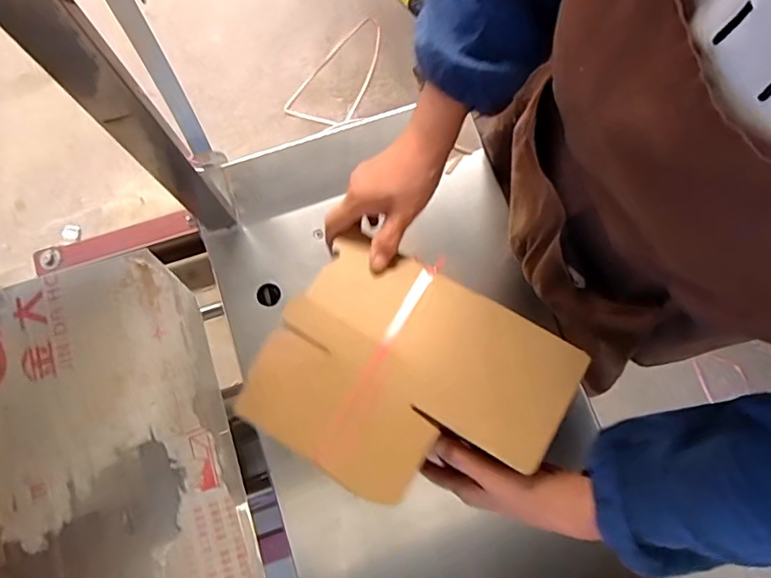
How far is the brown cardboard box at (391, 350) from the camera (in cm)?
44.1
